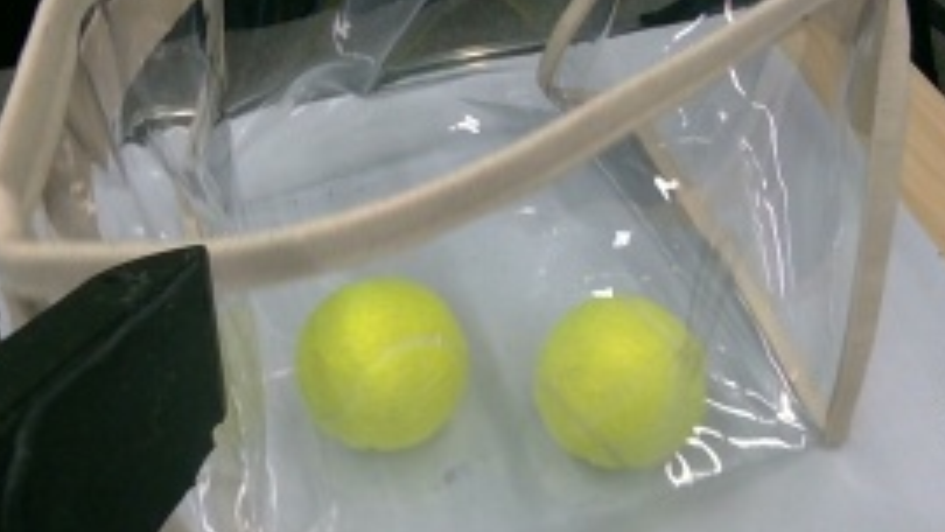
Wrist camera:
<question>i need the depth for the bag
[a] 0.425 m [b] 0.204 m</question>
<answer>[a]</answer>
<question>will need to grip the fuzzy yellow-green tennis ball seen at (383, 344), how wide is it
[a] 0.065 m [b] 0.122 m</question>
<answer>[a]</answer>
